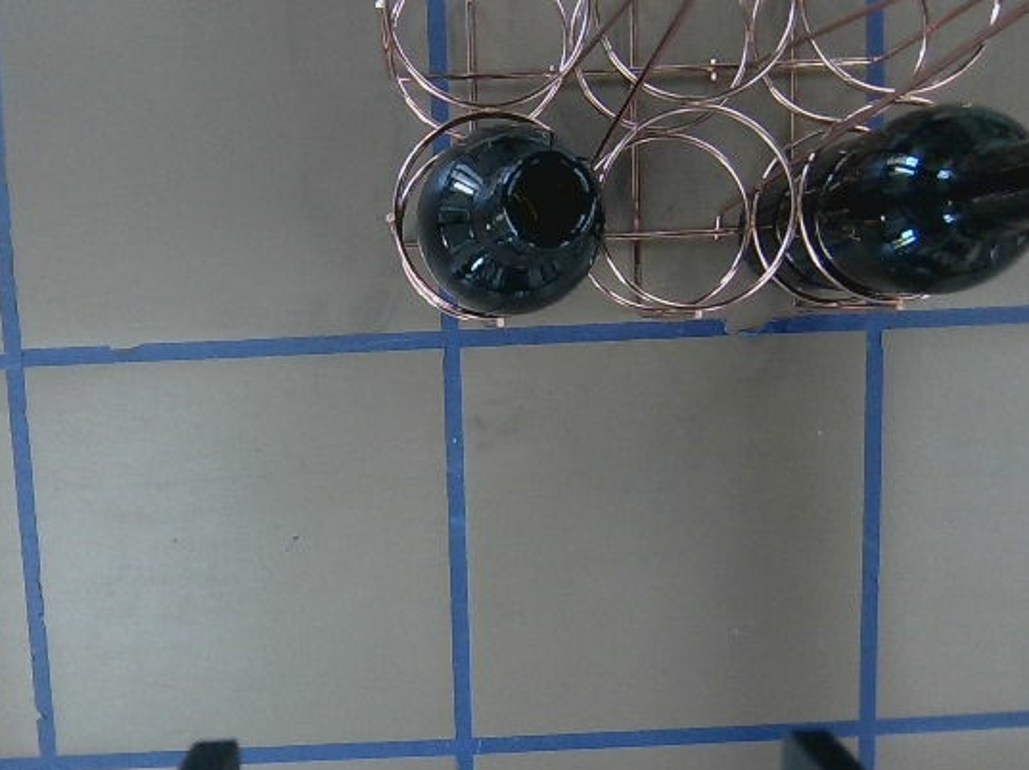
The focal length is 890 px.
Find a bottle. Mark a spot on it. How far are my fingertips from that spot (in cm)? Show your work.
Where the fingertips would meet: at (506, 756), depth ≈ 16.0 cm
Bottle: at (926, 203), depth ≈ 31.7 cm
Ahead = object depth - fingertip depth = 31.7 - 16.0 = 15.7 cm
Right of the fingertips ≈ 16.1 cm
Down from the fingertips ≈ -13.9 cm
Straight-line distance = sqrt(ahead^2 + right^2 + down^2) = sqrt(15.7^2 + 16.1^2 + (-13.9)^2) = 26.4 cm
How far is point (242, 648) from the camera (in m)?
0.51
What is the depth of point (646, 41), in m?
0.48
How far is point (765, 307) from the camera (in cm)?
49.2
